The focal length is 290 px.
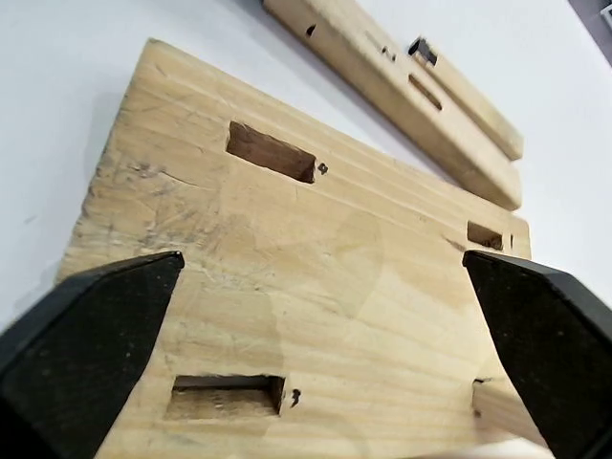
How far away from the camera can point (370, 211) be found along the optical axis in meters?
0.144

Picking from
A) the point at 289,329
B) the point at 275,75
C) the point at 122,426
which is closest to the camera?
the point at 122,426

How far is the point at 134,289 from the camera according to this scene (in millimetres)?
74

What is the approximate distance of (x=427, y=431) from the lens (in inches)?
5.65

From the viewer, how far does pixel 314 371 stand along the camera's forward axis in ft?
0.396

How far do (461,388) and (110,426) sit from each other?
15.8 centimetres

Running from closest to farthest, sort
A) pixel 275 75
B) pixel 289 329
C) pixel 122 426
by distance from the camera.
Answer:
pixel 122 426
pixel 289 329
pixel 275 75

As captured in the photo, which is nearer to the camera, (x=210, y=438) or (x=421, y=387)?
(x=210, y=438)

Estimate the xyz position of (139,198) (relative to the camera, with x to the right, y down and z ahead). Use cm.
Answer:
(-6.1, -1.5, 10.0)

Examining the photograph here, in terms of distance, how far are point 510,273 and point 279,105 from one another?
0.360 ft

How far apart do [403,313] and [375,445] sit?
0.060 m

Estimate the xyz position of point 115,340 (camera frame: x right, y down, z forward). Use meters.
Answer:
(-0.048, 0.023, 0.069)

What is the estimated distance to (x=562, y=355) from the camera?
6.0cm

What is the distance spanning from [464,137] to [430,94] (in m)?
0.038

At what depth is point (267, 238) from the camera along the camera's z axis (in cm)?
11.8

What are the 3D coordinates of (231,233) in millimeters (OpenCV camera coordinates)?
(-33, -4, 112)

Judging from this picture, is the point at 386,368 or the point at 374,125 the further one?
the point at 374,125

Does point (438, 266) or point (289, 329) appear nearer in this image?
point (289, 329)

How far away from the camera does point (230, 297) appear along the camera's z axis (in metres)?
0.110

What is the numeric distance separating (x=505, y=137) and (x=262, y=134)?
0.647ft

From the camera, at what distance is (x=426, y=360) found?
0.490 ft

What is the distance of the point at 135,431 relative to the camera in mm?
92

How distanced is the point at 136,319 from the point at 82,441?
0.027 m
